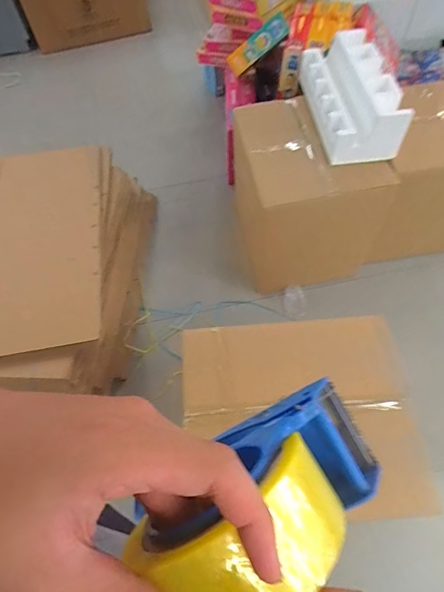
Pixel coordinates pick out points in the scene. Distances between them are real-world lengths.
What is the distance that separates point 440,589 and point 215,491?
148.8cm

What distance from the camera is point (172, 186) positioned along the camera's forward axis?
195.1 centimetres

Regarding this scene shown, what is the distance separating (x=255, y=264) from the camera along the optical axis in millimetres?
1797

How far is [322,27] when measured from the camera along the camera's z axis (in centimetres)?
180.5

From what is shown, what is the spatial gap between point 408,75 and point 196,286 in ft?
5.229

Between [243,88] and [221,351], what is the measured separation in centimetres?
165.4

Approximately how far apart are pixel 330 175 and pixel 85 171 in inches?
37.01

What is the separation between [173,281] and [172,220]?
331 millimetres

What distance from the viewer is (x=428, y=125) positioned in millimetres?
1437

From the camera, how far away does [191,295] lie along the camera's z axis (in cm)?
174.6

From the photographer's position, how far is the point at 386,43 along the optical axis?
186.3 cm

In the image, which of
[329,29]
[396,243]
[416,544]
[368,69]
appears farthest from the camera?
[329,29]

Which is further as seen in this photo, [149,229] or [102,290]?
[149,229]

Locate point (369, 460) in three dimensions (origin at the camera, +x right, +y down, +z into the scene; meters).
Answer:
(0.106, 0.117, 0.266)

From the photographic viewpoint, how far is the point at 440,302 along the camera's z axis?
1.497 metres

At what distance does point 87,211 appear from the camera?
4.647 ft

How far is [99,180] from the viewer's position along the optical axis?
1.516m

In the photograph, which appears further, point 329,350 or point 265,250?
point 265,250

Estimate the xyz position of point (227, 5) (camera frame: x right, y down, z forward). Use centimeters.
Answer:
(2.9, -157.6, 201.2)

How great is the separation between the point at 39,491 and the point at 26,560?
2.7 centimetres

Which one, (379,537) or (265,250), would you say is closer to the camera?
(379,537)

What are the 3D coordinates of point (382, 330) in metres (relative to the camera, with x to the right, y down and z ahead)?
(0.392, 0.084, 0.907)

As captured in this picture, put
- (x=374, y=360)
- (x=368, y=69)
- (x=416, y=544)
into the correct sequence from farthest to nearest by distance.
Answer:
(x=368, y=69)
(x=416, y=544)
(x=374, y=360)
